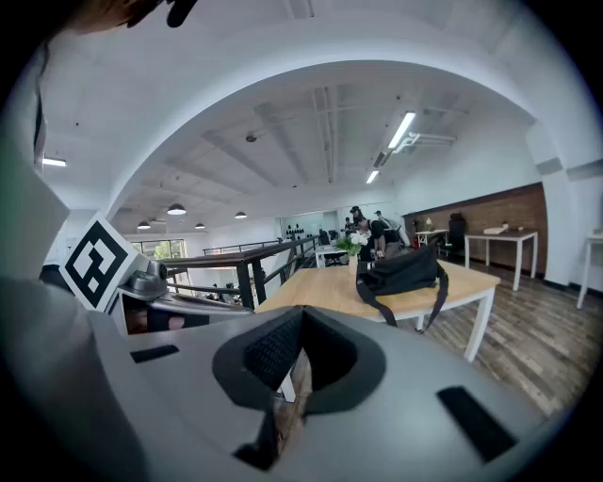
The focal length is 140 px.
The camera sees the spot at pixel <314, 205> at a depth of 612 cm.
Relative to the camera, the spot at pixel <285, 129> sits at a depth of 285 cm.
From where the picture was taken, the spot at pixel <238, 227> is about 613 cm away.
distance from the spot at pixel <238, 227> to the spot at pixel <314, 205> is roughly 353 cm
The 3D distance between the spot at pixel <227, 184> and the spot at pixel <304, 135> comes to 359 cm.
